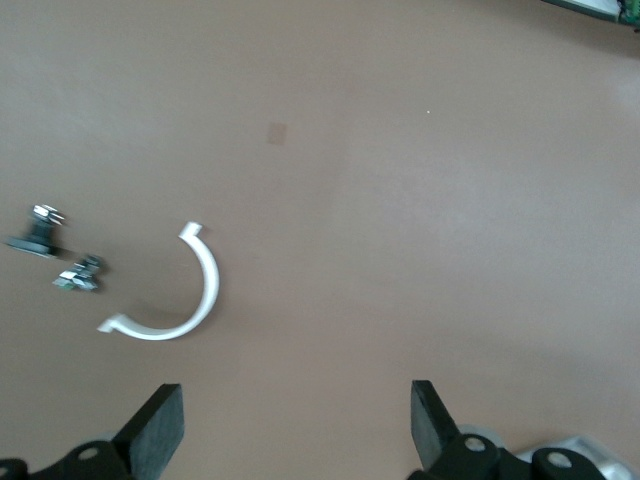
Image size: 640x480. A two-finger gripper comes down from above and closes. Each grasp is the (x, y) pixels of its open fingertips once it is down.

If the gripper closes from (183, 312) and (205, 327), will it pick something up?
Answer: Yes

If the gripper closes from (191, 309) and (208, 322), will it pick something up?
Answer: Yes

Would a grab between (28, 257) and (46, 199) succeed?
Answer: Yes

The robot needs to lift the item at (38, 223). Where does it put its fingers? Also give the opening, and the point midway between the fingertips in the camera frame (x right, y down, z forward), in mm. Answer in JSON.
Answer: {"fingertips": [[35, 202], [51, 262]], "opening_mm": 84, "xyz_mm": [-386, -17, 530]}

